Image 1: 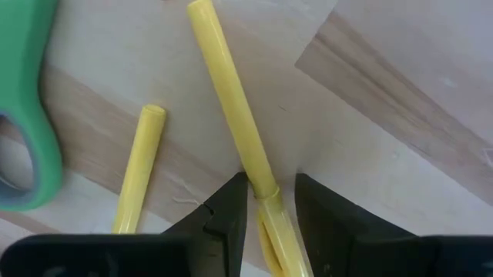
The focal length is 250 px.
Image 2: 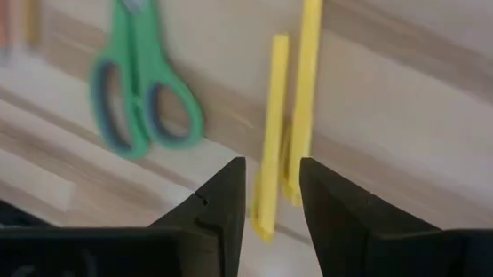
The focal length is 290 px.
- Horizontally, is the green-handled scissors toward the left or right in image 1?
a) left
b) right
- a
